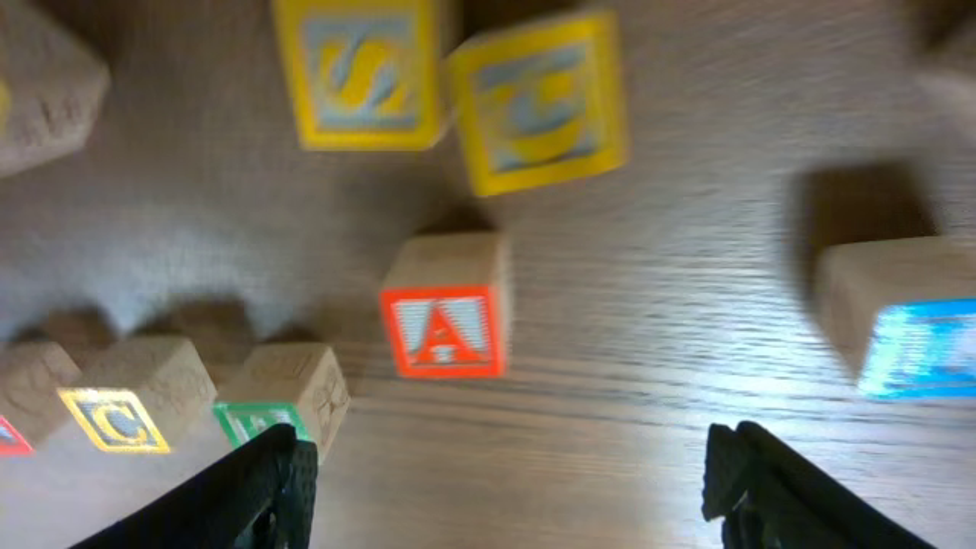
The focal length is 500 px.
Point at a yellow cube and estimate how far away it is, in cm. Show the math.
Pixel: (534, 70)
Edge pixels: (459, 120), (620, 86)
Size in the image = √((620 − 459)² + (120 − 86)²) = 165 px
True size ≈ 3.3 cm
Distance from the camera = focal length × true size / size in the image = 500 × 3.3 / 165 = 10.0 cm
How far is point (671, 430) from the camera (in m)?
0.184
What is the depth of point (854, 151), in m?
0.126
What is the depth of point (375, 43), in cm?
9.7
